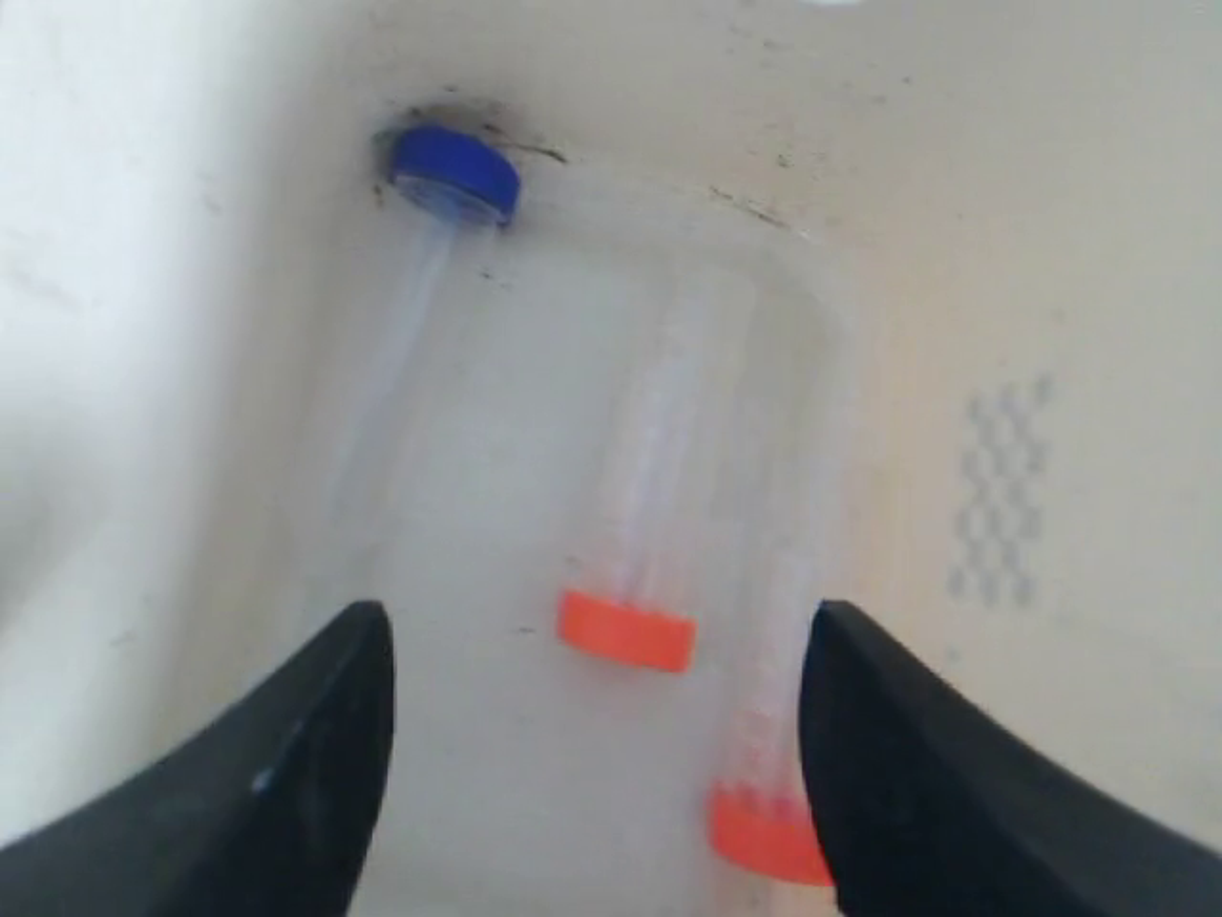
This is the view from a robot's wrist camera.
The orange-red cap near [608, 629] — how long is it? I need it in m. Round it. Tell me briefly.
The longest side of the orange-red cap near [608, 629] is approximately 0.04m.
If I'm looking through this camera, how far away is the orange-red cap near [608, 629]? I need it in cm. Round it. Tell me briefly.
The camera is separated from the orange-red cap near [608, 629] by 25cm.
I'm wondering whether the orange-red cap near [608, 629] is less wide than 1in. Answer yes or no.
yes
